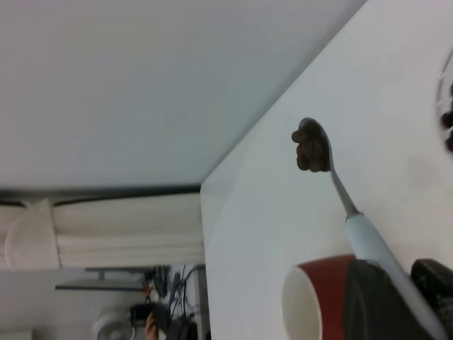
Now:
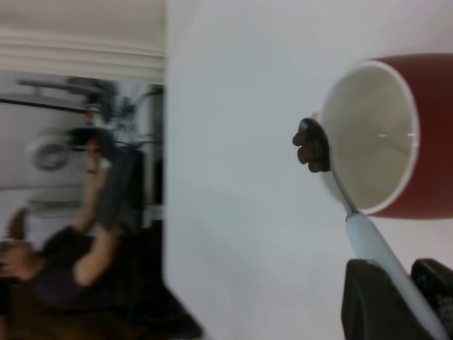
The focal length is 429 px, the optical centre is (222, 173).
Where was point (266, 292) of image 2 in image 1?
out of view
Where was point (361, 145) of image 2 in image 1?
[311, 312]
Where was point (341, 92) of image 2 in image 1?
[290, 280]
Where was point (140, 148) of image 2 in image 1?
[191, 319]
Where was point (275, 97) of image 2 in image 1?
[278, 273]
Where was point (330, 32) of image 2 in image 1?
[301, 229]
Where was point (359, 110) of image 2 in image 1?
[304, 290]
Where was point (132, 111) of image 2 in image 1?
[182, 285]
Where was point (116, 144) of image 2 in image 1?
[172, 317]
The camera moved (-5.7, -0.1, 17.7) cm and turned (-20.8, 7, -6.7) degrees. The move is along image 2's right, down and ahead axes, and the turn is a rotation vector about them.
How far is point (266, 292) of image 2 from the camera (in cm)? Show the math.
Match in image 1: out of view, so can't triangulate
Estimated depth: about 49.4 cm
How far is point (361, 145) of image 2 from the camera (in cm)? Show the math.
Match in image 1: (311, 312)
Lens distortion: small
Without the rotation = (311, 312) rotated by (20.8, -7, 6.7) degrees = (247, 157)
Disparity in x = 247 - 361 = -114 px
Pixels from centre = 247 - 222 = 25 px
Depth = (focal length * move right - pixels from centre * move ahead) / disparity = (429 * (-5.7) - 25 * 17.7) / (-114) = (-2445.3 - 442.5) / (-114) = -2887.8 / (-114) = 25.3 cm
